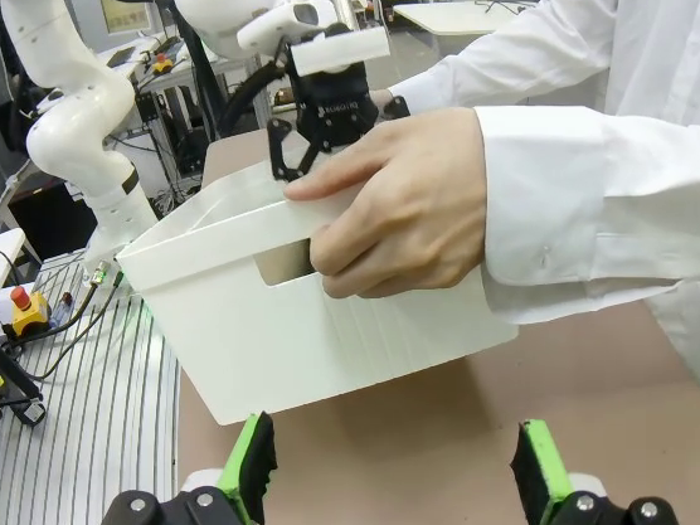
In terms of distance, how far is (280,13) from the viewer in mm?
356

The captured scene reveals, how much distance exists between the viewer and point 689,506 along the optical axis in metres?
0.309

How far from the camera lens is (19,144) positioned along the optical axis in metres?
2.248

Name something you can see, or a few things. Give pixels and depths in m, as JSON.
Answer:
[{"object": "table", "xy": [465, 433], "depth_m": 0.422}]

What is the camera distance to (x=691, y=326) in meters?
0.434

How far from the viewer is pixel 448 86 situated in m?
0.560

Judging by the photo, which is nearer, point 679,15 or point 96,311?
point 679,15

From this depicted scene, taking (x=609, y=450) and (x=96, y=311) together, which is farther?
(x=96, y=311)

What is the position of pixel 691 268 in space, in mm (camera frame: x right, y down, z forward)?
(220, 1, 231)

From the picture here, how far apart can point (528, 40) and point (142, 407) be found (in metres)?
0.778

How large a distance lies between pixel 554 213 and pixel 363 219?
100 millimetres

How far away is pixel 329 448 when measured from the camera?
43.1 centimetres

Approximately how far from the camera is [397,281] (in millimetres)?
247

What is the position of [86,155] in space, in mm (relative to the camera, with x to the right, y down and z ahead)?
(-442, -184, 653)

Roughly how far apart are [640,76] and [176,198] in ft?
7.964

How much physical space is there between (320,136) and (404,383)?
0.899 feet

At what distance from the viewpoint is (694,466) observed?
33.8 cm

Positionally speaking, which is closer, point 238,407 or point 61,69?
point 238,407
